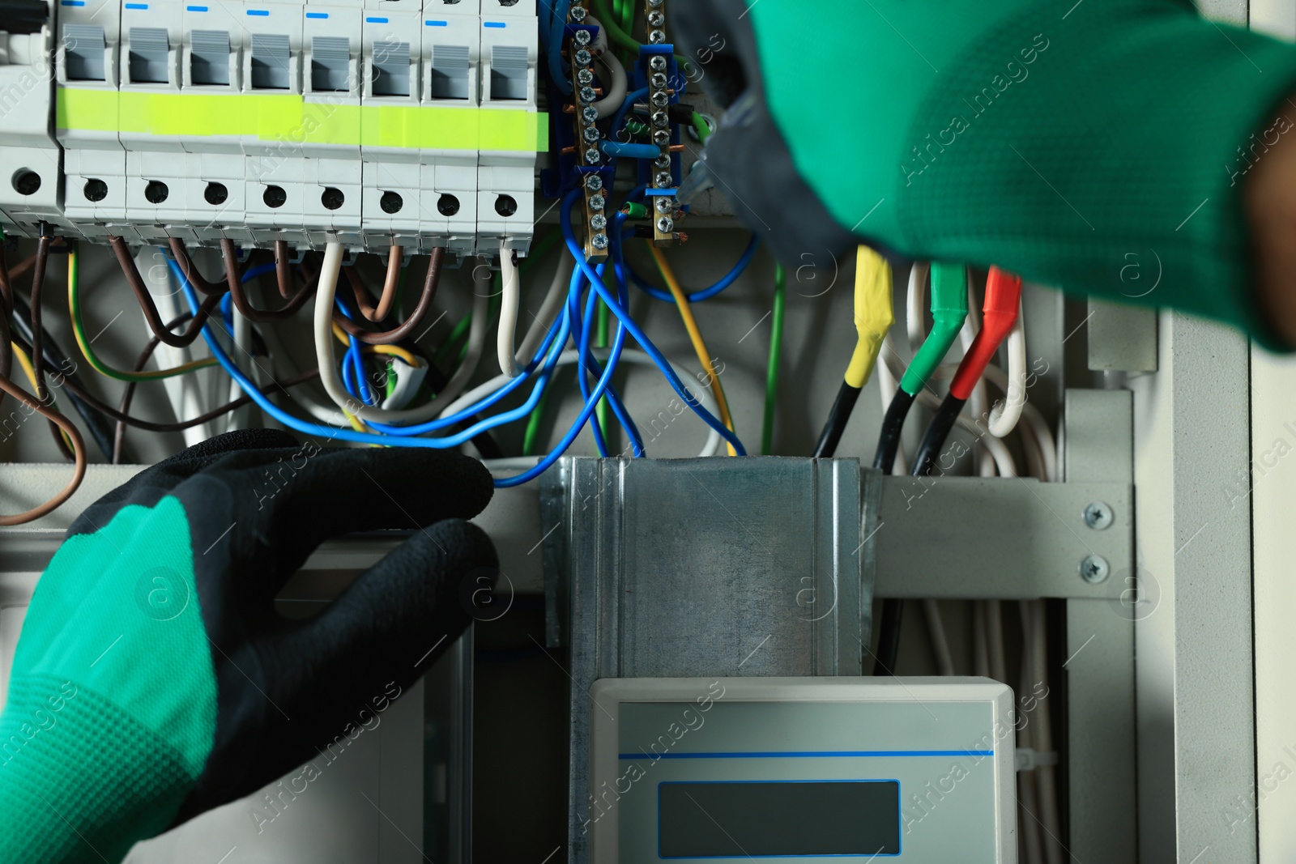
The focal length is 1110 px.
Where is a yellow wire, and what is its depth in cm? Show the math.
Pixel: (695, 339)
Opposite edges: (654, 246), (736, 453)
Apparent size = √((736 − 654)² + (453 − 246)²) = 223 px
Real size ≈ 7.3 cm
Distance from the camera = focal length × real size ÷ apparent size = 1110 × 7.3 ÷ 223 = 36.3 cm
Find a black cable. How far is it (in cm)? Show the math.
Pixel: (918, 470)
Opposite edges: (881, 673), (949, 395)
Apparent size = √((949 − 881)² + (673 − 395)²) = 286 px
Real size ≈ 9.0 cm
Distance from the camera = focal length × real size ÷ apparent size = 1110 × 9.0 ÷ 286 = 34.9 cm
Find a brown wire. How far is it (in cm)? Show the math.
Pixel: (39, 339)
Opposite edges: (36, 241), (65, 456)
Apparent size = √((65 − 36)² + (456 − 241)²) = 217 px
Real size ≈ 6.3 cm
Distance from the camera = focal length × real size ÷ apparent size = 1110 × 6.3 ÷ 217 = 32.2 cm
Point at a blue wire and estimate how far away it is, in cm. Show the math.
Pixel: (350, 433)
Opposite edges: (214, 355), (522, 417)
Apparent size = √((522 − 214)² + (417 − 355)²) = 314 px
Real size ≈ 9.5 cm
Distance from the camera = focal length × real size ÷ apparent size = 1110 × 9.5 ÷ 314 = 33.6 cm
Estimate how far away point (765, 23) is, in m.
0.232
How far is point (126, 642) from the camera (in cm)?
25.2
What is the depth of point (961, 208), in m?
0.210
